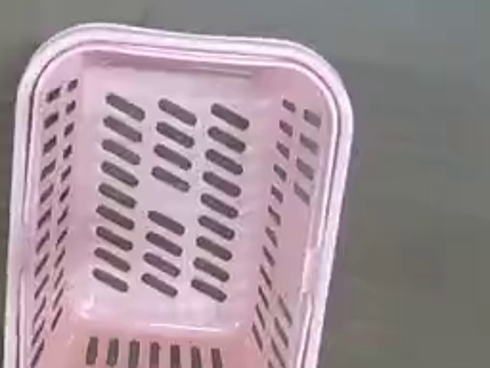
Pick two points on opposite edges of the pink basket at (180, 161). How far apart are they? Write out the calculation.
Real size ≈ 19.7 cm
Opposite edges: (10, 230), (332, 261)
Size in pixels = √((332 − 10)² + (261 − 230)²) = 323 px
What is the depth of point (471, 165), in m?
0.588
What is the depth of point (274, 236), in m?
0.555
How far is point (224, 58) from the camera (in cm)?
42.6
